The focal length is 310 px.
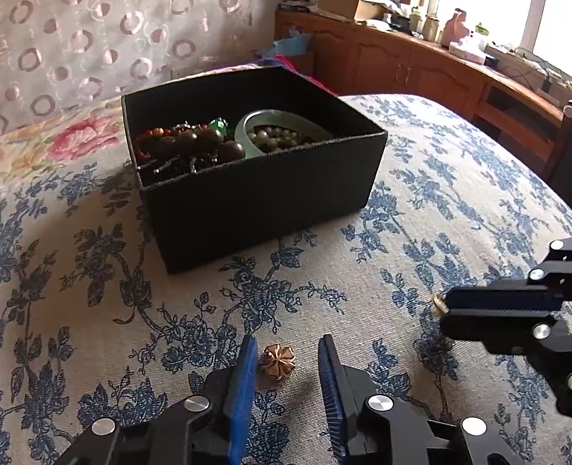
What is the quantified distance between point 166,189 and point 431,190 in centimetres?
19.1

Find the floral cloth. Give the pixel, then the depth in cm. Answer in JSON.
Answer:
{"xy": [37, 277], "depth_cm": 14.3}

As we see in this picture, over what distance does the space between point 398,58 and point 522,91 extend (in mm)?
605

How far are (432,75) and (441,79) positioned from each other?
0.051 metres

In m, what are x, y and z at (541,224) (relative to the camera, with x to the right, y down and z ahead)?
(0.232, -0.016, 0.214)

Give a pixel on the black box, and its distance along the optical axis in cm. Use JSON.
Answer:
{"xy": [258, 205], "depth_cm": 14.8}

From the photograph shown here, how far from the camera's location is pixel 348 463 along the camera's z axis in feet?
0.196

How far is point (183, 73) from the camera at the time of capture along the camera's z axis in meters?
1.777

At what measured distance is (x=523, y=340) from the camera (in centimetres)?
9.4

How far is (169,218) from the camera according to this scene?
0.409 ft

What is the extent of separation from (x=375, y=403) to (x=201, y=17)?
2126mm

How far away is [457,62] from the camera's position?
1.007 m

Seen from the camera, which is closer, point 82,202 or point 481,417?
point 481,417

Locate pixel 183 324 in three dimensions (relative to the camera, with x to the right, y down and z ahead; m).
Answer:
(-0.047, 0.042, 0.134)

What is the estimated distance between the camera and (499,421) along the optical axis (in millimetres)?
103

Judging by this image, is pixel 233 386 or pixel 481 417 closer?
pixel 233 386

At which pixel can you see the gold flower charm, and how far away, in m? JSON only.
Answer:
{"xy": [278, 361], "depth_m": 0.118}

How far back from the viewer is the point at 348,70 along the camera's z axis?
1545 mm

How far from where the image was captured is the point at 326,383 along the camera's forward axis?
0.305 feet

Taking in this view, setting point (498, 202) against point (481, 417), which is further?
point (498, 202)
